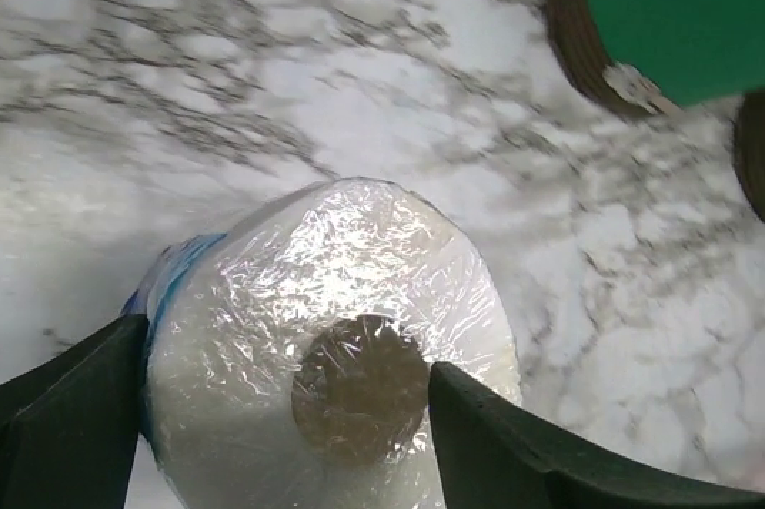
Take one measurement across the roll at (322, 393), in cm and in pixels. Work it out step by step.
True size ≈ 10.2 cm
Edges: (162, 467), (503, 310)
Apparent size = √((503 − 162)² + (467 − 310)²) = 375 px
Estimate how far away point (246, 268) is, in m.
0.134
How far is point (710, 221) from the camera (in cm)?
34.4
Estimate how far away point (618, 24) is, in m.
0.258
